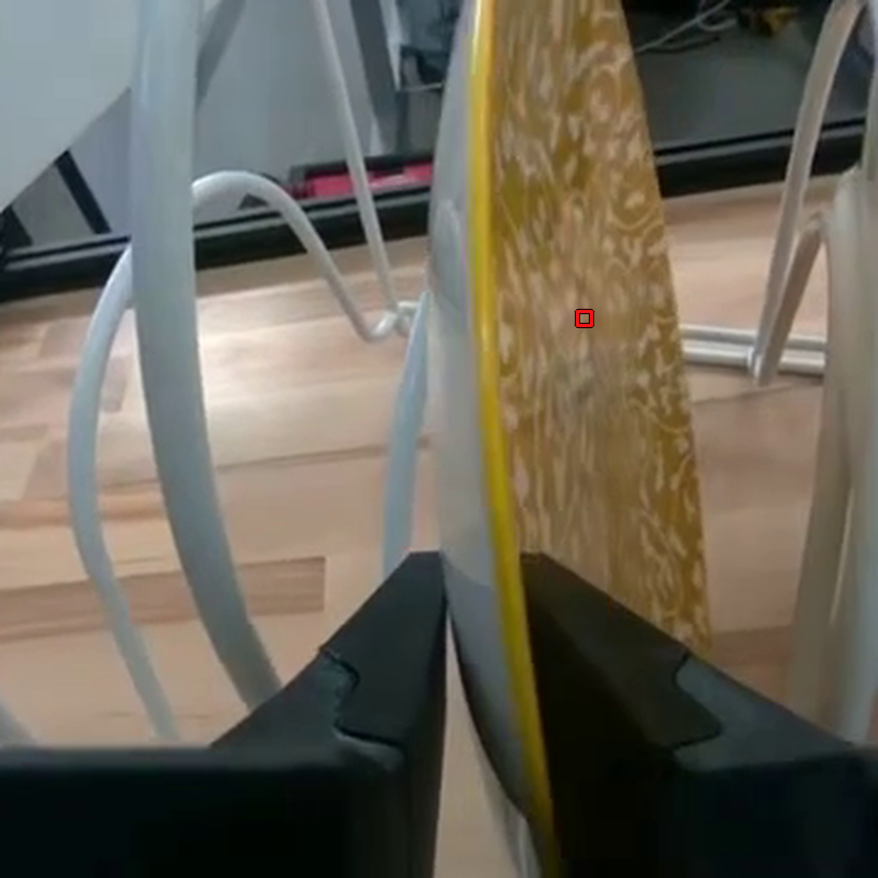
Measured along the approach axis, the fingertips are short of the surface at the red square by 49 millimeters.
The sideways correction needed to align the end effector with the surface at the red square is 22 millimeters to the right.
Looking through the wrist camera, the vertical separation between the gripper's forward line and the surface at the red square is 28 millimeters up.
